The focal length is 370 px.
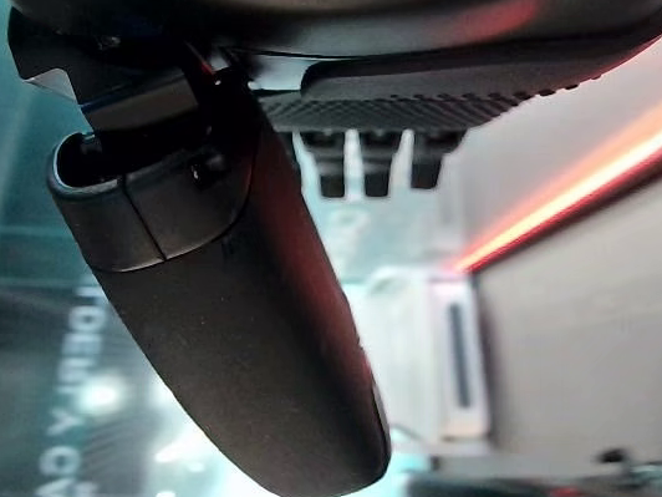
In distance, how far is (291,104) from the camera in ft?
0.247

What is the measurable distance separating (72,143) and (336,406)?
64 mm

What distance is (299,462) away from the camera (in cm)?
7.4

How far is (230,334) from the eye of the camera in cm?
6.1

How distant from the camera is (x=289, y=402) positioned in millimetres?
67

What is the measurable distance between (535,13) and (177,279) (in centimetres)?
6.2

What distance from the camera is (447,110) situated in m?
0.075

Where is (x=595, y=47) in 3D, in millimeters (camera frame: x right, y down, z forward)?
(39, -29, 55)

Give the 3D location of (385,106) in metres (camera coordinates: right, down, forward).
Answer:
(0.011, -0.028, 0.075)

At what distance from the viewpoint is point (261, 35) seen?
5.3cm

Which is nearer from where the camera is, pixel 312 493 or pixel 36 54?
pixel 36 54

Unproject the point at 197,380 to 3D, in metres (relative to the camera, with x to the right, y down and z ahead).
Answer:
(-0.023, 0.023, 0.064)

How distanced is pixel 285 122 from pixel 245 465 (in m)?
0.072

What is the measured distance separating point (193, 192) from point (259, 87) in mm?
27

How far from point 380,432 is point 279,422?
31 millimetres

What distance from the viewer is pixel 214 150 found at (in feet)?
0.175

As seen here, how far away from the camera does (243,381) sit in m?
0.064

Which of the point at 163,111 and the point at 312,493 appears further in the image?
the point at 312,493

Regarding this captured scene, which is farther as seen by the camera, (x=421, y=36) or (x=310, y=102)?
(x=310, y=102)

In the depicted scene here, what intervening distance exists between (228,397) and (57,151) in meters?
0.050

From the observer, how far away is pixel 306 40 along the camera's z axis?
0.054 meters
